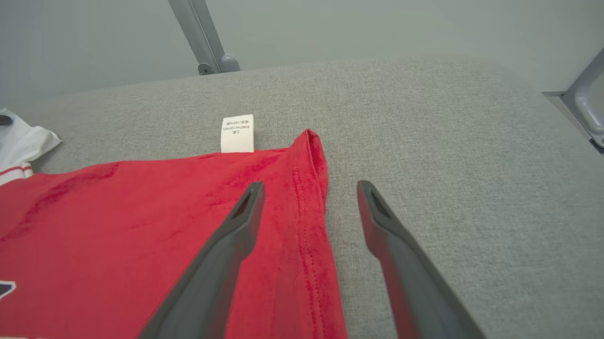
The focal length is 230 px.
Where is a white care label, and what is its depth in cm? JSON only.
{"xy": [237, 133], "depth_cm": 18.9}
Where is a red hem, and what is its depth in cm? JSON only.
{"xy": [307, 226], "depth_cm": 13.9}
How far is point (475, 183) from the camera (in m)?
0.169
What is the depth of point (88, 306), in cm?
13.4
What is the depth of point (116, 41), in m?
0.529
